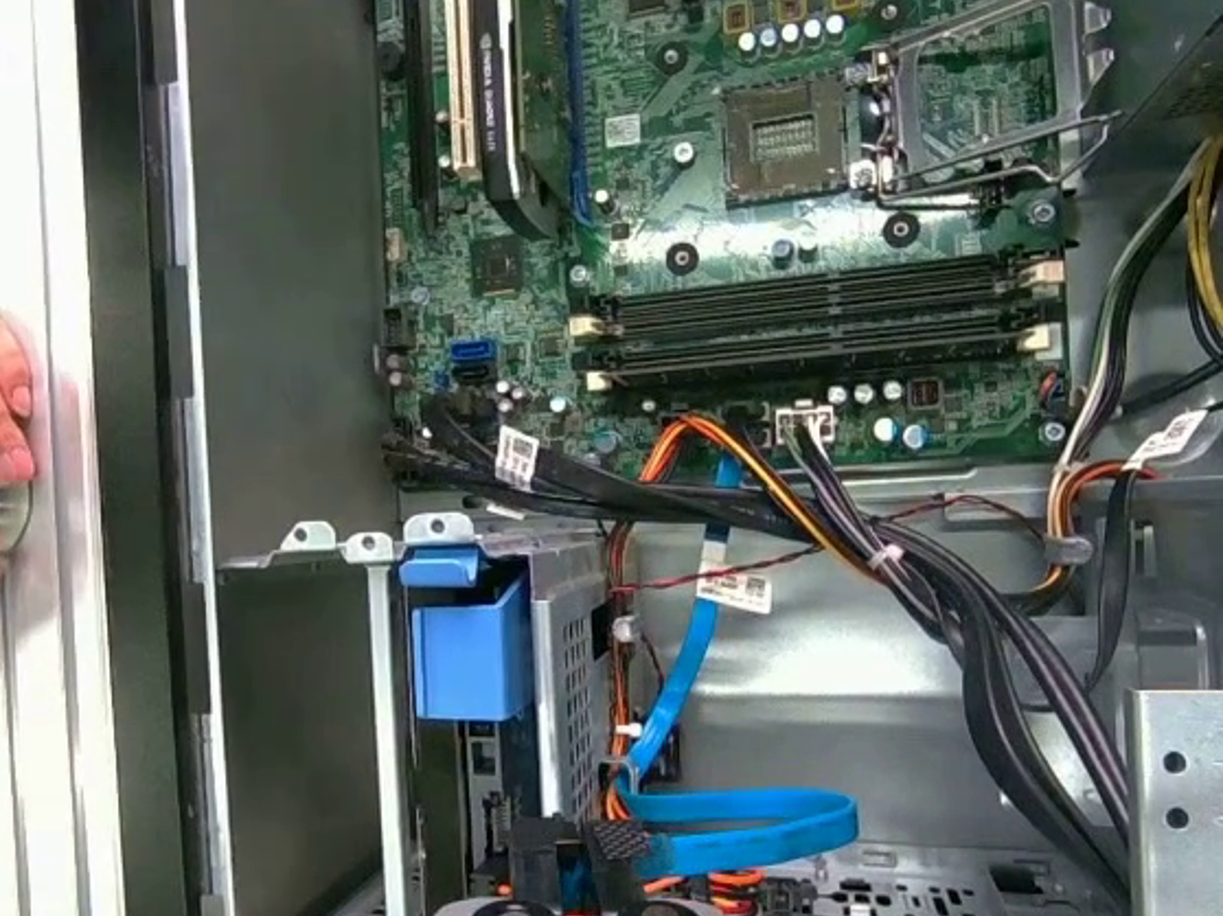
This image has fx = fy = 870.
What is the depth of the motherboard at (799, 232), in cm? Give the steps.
Physical size ~ 24.6 cm
Endpoints: (386, 232), (1068, 232)
Size in pixels = 1068 - 386 = 682 px
Depth = focal length * physical size / size in pixels = 870 * 24.6 / 682 = 31.4 cm
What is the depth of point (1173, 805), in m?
0.155
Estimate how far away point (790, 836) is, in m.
0.181
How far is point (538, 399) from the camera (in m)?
0.339
